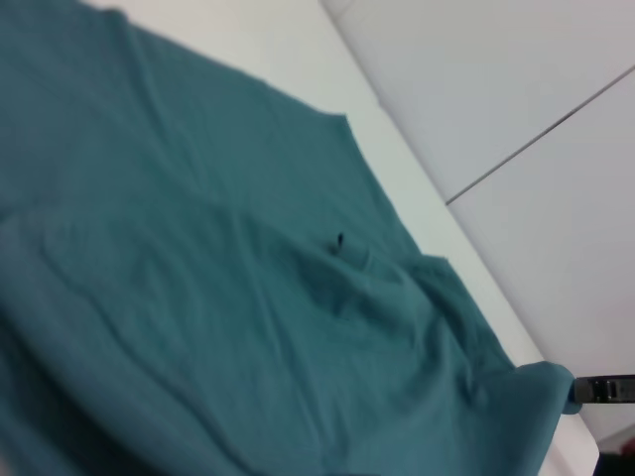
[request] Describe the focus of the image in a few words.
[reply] Soft and slightly blurry
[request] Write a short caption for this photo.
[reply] Teal fabric on a white surface
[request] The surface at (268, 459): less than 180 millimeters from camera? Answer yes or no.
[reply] no
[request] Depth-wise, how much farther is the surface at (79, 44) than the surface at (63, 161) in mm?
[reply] Subtracting the depth of the surface at (63, 161) from that of the surface at (79, 44) gives 74 millimeters.
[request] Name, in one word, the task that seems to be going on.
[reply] Folding
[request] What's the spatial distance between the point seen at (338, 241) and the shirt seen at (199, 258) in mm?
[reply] The vector from the point seen at (338, 241) to the shirt seen at (199, 258) has a length of 183 millimeters.
